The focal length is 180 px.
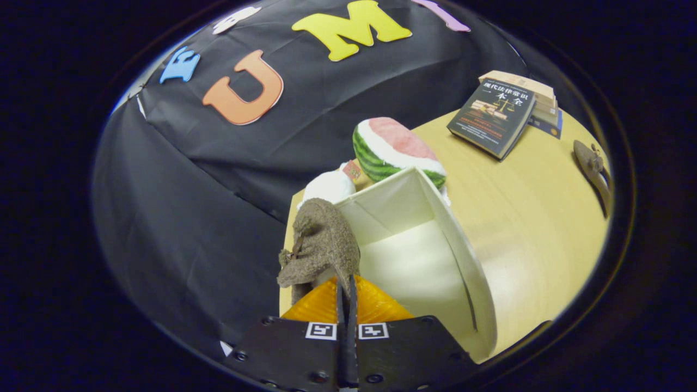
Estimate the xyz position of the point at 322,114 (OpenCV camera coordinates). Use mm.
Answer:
(-115, -360, 571)

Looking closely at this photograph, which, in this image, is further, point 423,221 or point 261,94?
point 261,94

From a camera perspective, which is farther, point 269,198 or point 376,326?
point 269,198

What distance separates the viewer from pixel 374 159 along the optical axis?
0.351m

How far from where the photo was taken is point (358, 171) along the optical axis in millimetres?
510

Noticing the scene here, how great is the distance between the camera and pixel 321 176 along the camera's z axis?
1.448 feet

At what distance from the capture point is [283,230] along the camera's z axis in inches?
35.57

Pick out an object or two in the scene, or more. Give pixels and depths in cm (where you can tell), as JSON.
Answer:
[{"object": "white storage box", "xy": [414, 255], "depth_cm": 27.4}, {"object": "brown suede shoe", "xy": [321, 245]}]

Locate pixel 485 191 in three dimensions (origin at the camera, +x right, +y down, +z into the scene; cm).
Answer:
(26.4, -1.6, 27.8)

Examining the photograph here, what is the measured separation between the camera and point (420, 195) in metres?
0.238

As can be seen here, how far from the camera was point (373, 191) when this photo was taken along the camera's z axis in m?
0.226

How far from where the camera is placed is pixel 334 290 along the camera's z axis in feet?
0.375

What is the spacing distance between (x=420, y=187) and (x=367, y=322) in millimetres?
199

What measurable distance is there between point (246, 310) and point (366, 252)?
2.425 ft

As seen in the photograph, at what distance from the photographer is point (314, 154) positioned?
691 millimetres

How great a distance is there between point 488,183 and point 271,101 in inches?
28.84

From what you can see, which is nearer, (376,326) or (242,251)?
(376,326)

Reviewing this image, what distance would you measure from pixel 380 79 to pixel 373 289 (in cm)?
68.1
